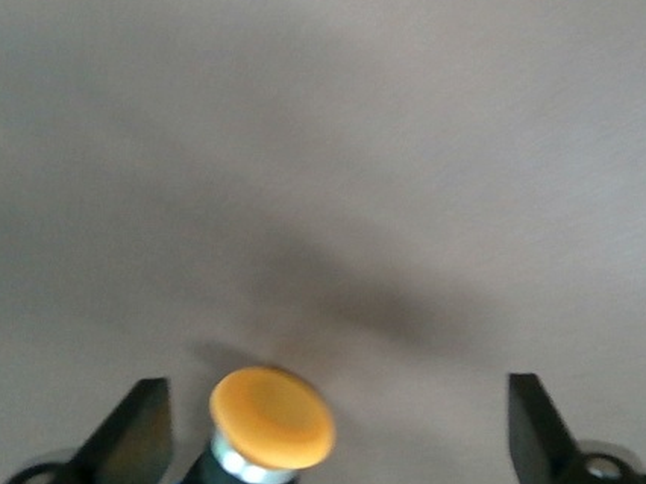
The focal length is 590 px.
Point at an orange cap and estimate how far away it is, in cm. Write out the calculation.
Pixel: (272, 414)
Edge pixels: (213, 418), (331, 418)
Apparent span = 331 − 213 = 118 px
Actual span ≈ 3.7 cm
Distance from the camera = focal length × actual span / apparent span = 590 × 3.7 / 118 = 18.5 cm
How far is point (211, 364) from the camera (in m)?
0.20
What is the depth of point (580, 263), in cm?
19.1
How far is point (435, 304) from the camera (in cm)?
19.5
